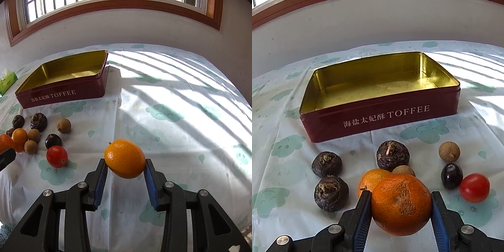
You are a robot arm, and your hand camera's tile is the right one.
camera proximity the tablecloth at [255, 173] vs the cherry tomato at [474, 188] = The cherry tomato.
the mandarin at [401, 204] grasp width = 3.7 cm.
